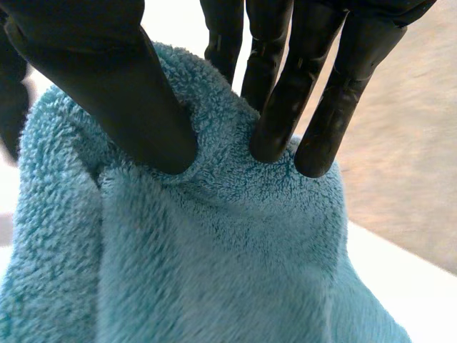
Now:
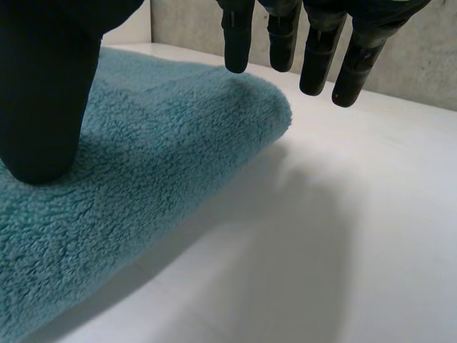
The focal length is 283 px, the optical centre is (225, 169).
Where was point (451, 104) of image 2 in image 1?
out of view
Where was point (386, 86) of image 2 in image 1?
out of view
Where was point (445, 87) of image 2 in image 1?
out of view
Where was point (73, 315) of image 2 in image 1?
out of view
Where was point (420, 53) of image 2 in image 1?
out of view
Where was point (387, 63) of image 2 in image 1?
out of view
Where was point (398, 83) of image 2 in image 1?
out of view
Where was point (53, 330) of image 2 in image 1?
out of view
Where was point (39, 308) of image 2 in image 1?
out of view
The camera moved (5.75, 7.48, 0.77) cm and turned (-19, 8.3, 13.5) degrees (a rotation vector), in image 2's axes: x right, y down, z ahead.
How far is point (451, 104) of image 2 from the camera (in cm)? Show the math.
In image 1: out of view, so can't triangulate
Depth ~ 46.7 cm
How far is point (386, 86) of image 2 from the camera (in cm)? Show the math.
In image 1: out of view, so can't triangulate
Depth ~ 51.5 cm
